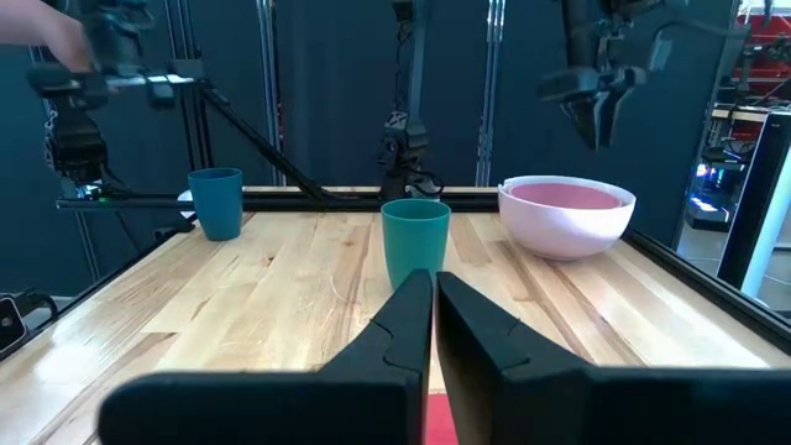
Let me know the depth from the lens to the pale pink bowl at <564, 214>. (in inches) 20.2 in
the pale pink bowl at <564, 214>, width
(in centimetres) 16.7 cm
